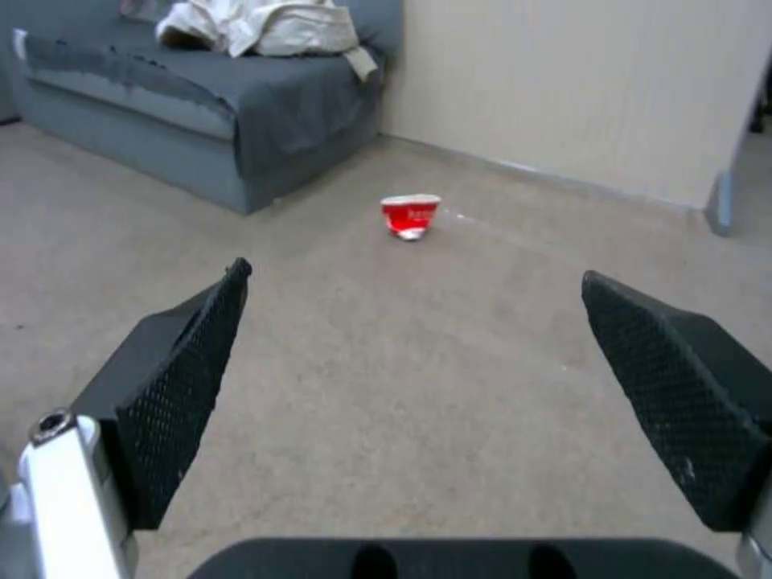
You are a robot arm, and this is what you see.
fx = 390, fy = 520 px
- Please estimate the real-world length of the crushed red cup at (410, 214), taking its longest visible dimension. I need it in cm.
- ~12.9 centimeters
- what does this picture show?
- a gripper's two open black fingers face a small red and white object on a bare floor, with a grey couch and a pale panel behind it.
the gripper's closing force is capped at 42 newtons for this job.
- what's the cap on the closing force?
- it's capped at 42 newtons.
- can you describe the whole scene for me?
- it's an indoor room with a plain beige-grey floor, seen from between two dark textured gripper fingers. a grey couch with some light-coloured cloth on it sits at the upper left, and a pale panel or wall runs along the back right. a small red and white item lies on the floor near the middle.
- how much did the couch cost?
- i can't tell its price from a photo.
